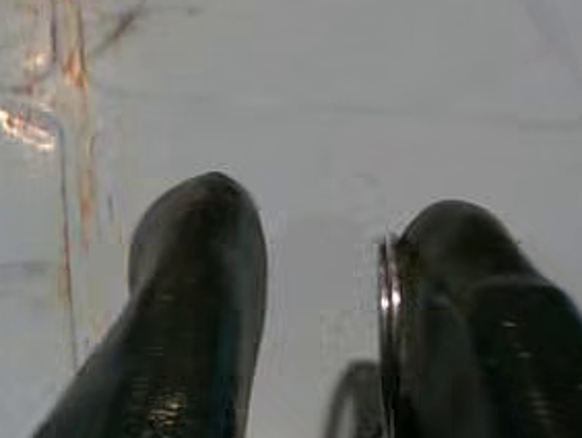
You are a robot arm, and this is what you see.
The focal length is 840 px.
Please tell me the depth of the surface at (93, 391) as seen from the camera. It's about 6.8 cm away.
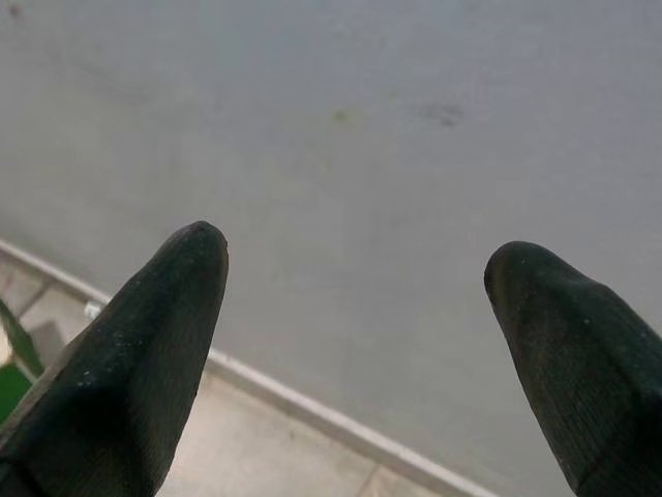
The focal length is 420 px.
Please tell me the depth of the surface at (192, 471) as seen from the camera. It's about 74.4 cm away.
